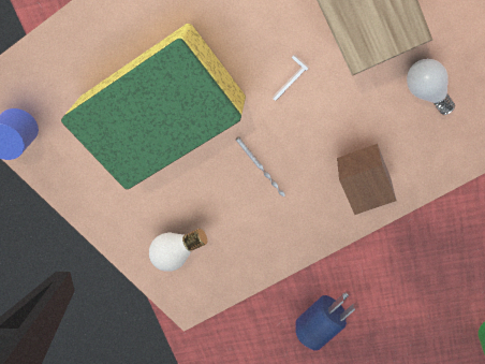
- distance camera the cylinder located at x=10, y=133
A: 24 inches B: 16 inches C: 7 inches D: 11 inches
- B
- is the bulb located at x=431, y=83 nearer to camera compared to the point at x=143, y=203
A: Yes B: No
- A
- Find the distance between the sponge located at x=157, y=108 and the bulb located at x=431, y=83.
A: 10 inches B: 7 inches
- B
- Give me the range from the camera to the block located at x=371, y=8.
A: 6 inches B: 13 inches
- B
- I want to know how far the hex key located at x=293, y=78 is from the camera.
A: 65 inches B: 8 inches C: 32 inches D: 16 inches
- D
- Relative to the camera, is the point at x=366, y=23 nearer than the sponge located at x=157, y=108?
A: Yes B: No
- A
